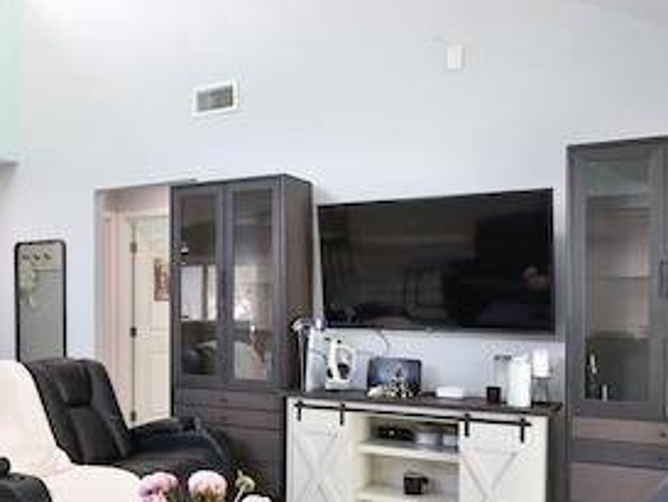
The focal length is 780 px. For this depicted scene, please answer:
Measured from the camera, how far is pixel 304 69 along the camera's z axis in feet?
16.7

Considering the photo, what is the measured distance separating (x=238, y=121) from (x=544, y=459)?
2.80 meters

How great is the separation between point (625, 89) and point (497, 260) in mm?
1032

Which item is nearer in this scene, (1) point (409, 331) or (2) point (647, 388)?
(2) point (647, 388)

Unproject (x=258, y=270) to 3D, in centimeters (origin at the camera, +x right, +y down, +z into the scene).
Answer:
(-47, 12, 473)

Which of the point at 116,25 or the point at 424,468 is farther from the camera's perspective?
the point at 116,25

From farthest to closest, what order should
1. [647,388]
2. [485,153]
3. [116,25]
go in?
1. [116,25]
2. [485,153]
3. [647,388]

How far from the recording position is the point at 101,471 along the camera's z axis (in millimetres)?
3562

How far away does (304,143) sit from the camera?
200 inches

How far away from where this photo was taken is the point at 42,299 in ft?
19.4

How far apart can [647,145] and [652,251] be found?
0.48m

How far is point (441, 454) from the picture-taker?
4.18 m

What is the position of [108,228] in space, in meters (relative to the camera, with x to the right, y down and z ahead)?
(-1.74, -0.18, 5.87)

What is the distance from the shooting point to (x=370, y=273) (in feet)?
15.3

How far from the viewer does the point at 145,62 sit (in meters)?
5.61

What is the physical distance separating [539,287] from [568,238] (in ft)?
1.11

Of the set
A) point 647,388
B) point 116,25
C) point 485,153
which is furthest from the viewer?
point 116,25

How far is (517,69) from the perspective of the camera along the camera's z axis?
4590 mm

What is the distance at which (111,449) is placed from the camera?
4110 mm

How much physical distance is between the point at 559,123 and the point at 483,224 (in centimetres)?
65

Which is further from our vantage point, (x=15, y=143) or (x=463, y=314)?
(x=15, y=143)

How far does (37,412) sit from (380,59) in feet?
9.35

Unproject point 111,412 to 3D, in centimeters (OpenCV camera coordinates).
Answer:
(-127, 92, 427)
